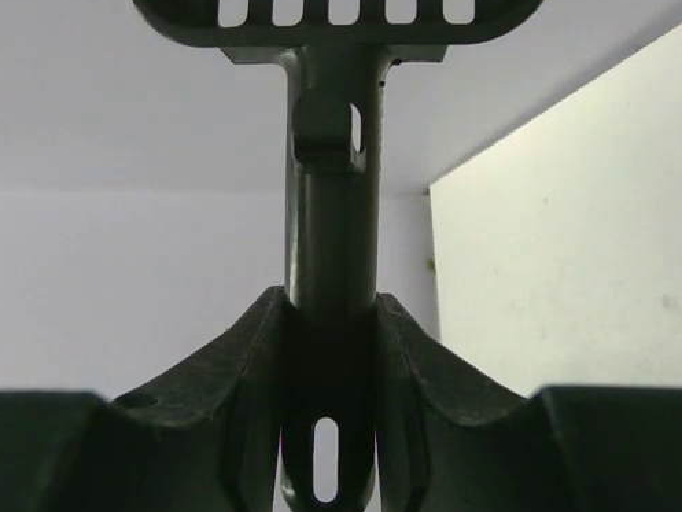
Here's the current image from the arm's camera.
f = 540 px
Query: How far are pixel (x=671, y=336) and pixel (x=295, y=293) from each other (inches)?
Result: 19.7 inches
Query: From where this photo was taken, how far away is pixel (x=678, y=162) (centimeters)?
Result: 49.5 centimeters
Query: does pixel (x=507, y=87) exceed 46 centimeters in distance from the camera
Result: yes
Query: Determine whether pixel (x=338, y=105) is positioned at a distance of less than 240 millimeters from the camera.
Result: yes
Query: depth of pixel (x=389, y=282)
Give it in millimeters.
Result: 1023 millimeters
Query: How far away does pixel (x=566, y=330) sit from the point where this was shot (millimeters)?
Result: 645 millimeters
